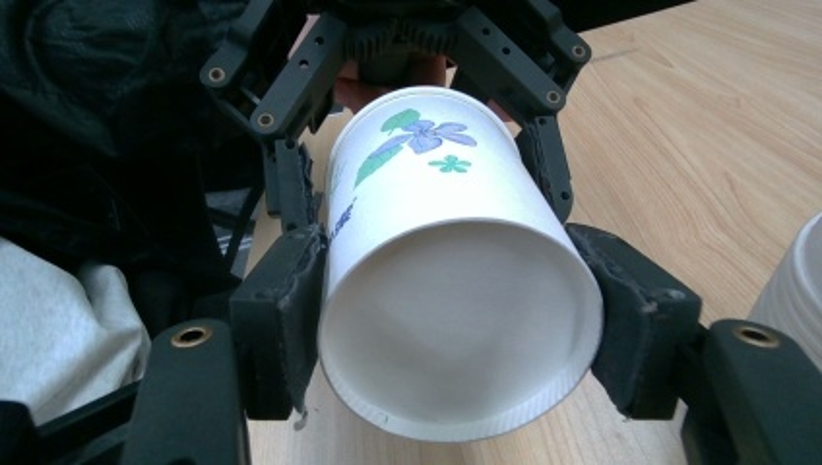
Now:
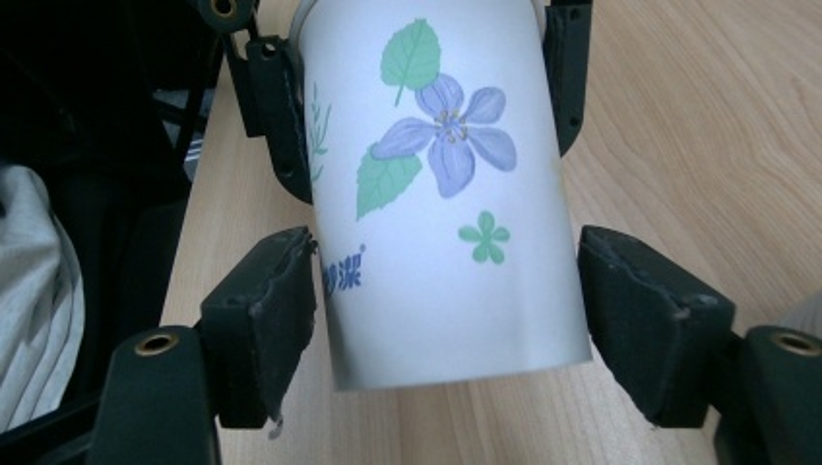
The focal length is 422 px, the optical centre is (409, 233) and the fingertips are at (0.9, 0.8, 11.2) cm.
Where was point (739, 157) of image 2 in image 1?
[687, 237]
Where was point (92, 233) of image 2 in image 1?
[162, 319]
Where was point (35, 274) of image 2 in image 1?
[125, 353]
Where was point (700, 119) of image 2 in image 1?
[654, 207]
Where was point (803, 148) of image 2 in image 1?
[736, 227]
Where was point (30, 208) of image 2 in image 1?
[120, 299]
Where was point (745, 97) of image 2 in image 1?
[688, 189]
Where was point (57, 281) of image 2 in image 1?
[136, 359]
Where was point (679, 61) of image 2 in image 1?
[635, 161]
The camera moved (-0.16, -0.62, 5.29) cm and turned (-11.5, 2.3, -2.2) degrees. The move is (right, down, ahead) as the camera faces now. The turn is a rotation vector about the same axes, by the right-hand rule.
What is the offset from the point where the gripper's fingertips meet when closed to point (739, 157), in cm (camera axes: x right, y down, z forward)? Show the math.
Same point in image 1: (687, 237)
Lens distortion: small
Corrected for the turn = (687, 237) rotated by (11.5, -2.3, 2.2) degrees = (669, 163)
Disparity in x = 669 - 739 = -70 px
Pixels from centre = 669 - 409 = 260 px
Depth = (focal length × move right - pixels from centre × move ahead) / disparity = (422 × (-0.16) - 260 × 5.29) / (-70) = (-67.52 - 1375.4) / (-70) = -1442.92 / (-70) = 20.6 cm
Right of the camera ≈ 16.3 cm
Down from the camera ≈ -3.8 cm
Offset = (right, down, depth) - fingertips = (16.3, -3.8, 20.6) - (0.9, 0.8, 11.2) = (15.4, -4.6, 9.4) cm
Between the fingers? no
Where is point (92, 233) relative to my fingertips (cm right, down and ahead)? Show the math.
Same point in image 1: (162, 319)
Lens distortion: small
Corrected for the turn = (162, 319) rotated by (11.5, -2.3, 2.2) degrees = (142, 224)
Disparity in x = 142 - 92 = 50 px
Pixels from centre = 142 - 409 = -267 px
Depth = (focal length × move right - pixels from centre × move ahead) / disparity = (422 × (-0.16) - (-267) × 5.29) / 50 = (-67.52 - (-1412.43)) / 50 = 1344.91 / 50 = 26.9 cm
Right of the camera ≈ -20.5 cm
Down from the camera ≈ 0.0 cm
Offset = (right, down, depth) - fingertips = (-20.5, 0.0, 26.9) - (0.9, 0.8, 11.2) = (-21.4, -0.8, 15.7) cm
Between the fingers? no
